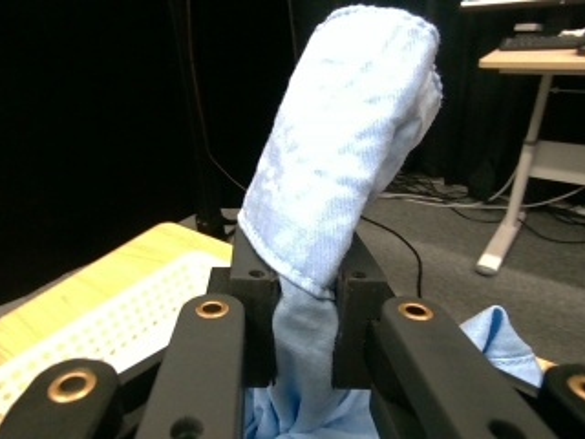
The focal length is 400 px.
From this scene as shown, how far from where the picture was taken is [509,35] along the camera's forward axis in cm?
166.7

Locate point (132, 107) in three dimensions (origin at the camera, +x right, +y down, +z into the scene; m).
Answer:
(-0.590, -0.415, 1.413)

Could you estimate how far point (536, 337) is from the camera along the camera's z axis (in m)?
1.261

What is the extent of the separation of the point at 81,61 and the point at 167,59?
0.317 metres

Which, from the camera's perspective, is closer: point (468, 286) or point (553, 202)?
point (468, 286)

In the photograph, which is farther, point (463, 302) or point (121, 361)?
point (463, 302)

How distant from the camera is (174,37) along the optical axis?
1.357 metres

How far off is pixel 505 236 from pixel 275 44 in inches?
48.25

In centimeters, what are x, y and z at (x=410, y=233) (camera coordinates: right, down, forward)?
(50.4, 5.9, 177.4)

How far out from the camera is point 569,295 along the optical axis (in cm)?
140.8

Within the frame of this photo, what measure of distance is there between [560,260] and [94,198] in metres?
1.747

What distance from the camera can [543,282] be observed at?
4.825 ft

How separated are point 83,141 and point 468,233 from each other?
5.128 ft

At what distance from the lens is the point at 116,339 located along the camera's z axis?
0.437m

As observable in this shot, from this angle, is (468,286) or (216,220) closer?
(468,286)

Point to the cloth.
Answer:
(335, 165)

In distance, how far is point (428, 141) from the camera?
6.865 ft

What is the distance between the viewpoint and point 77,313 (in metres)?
0.530
